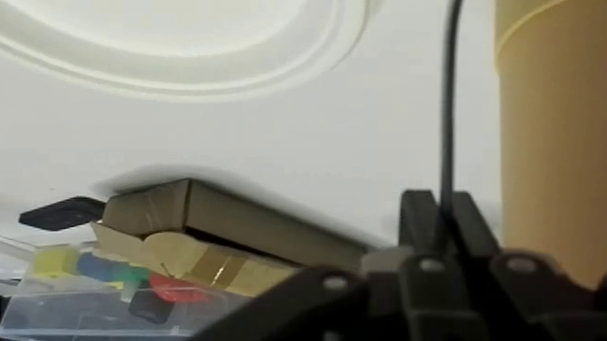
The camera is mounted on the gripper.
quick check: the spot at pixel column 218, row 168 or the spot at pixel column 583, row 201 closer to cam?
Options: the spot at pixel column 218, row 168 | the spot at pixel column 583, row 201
the spot at pixel column 583, row 201
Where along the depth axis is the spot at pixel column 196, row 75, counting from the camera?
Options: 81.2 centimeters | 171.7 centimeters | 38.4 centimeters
38.4 centimeters
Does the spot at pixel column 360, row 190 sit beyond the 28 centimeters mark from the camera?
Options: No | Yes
Yes
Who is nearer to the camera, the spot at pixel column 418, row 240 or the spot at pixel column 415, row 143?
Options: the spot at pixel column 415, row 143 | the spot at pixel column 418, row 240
the spot at pixel column 418, row 240
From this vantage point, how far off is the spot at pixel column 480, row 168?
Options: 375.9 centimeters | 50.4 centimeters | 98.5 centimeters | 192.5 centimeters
50.4 centimeters
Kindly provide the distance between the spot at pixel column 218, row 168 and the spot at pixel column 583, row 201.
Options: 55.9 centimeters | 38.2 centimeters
38.2 centimeters
